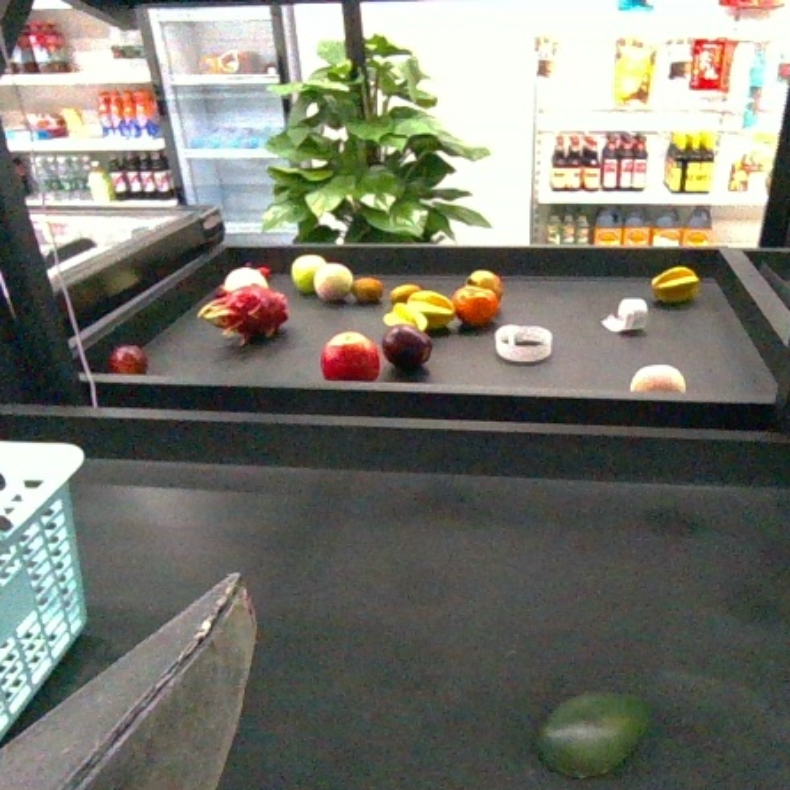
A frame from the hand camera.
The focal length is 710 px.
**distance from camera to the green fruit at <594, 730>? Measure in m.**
That's 0.534m.

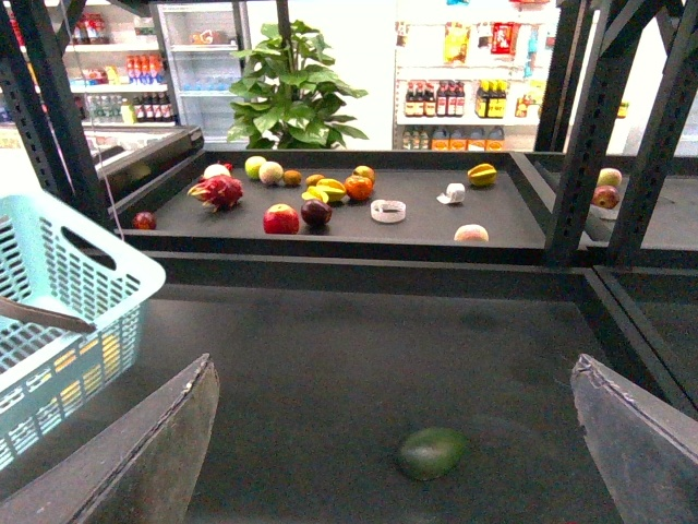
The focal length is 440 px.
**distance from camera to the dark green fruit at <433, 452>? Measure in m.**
That's 0.529m.

